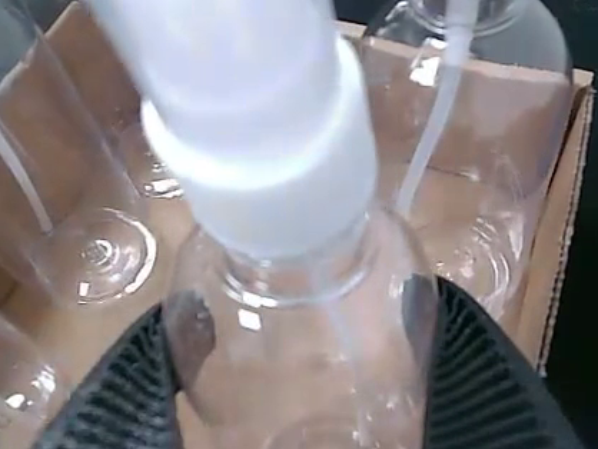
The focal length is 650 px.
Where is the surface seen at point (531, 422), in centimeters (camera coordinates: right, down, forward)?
(3.3, 2.8, 9.0)

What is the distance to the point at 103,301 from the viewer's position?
199mm

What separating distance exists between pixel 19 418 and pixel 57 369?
0.015 m

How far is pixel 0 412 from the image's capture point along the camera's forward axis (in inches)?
7.20

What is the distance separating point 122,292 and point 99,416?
10.7cm

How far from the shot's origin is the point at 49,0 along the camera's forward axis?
0.531ft

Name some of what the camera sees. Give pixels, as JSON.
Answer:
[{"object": "box floor", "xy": [123, 345]}]

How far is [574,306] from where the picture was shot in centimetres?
17.9

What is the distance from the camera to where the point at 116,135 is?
0.223 m

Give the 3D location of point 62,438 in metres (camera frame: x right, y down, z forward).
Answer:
(-0.032, 0.029, 0.091)

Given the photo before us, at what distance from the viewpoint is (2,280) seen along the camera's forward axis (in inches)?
7.93

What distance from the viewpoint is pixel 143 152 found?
22.5 centimetres

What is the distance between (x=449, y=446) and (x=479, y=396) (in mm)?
11

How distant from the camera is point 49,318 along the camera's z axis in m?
0.200
